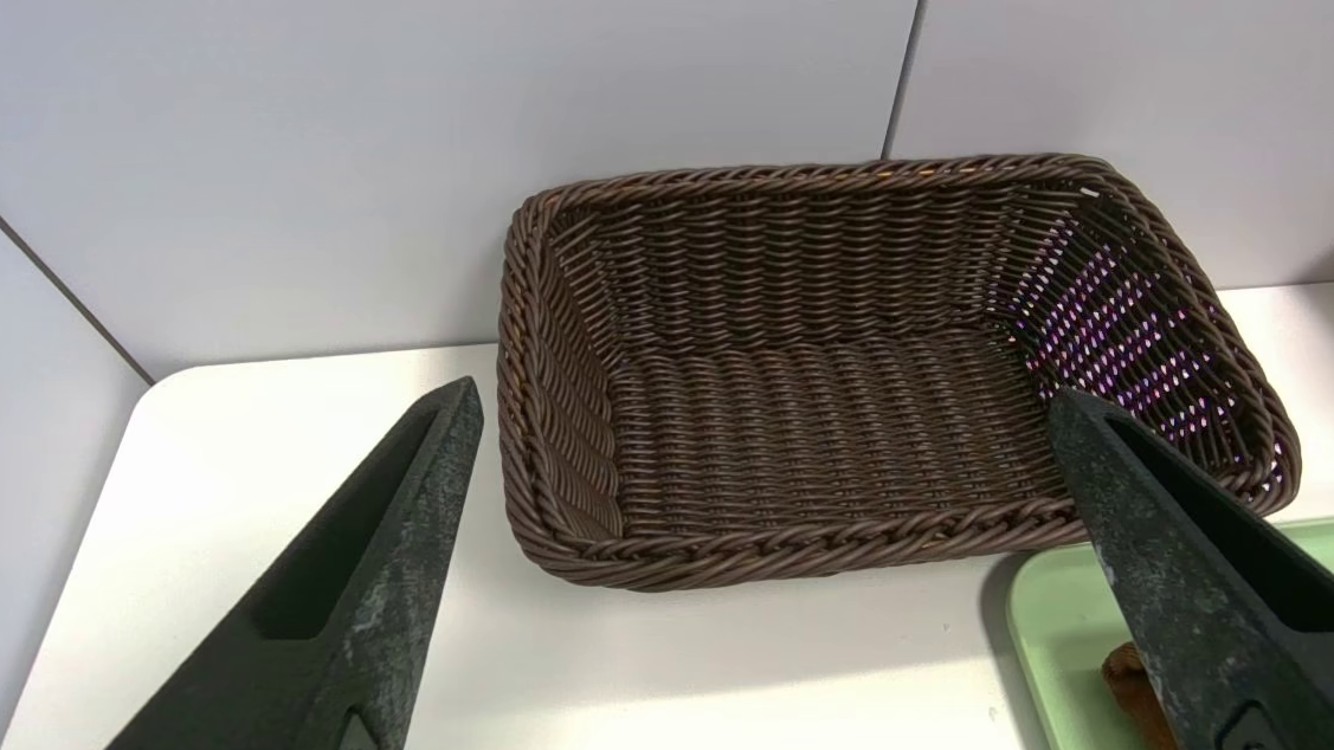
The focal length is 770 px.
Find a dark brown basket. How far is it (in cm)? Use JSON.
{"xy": [796, 335], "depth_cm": 41.8}
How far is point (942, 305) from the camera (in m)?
0.419
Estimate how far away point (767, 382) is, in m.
0.404
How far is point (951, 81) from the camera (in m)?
0.334
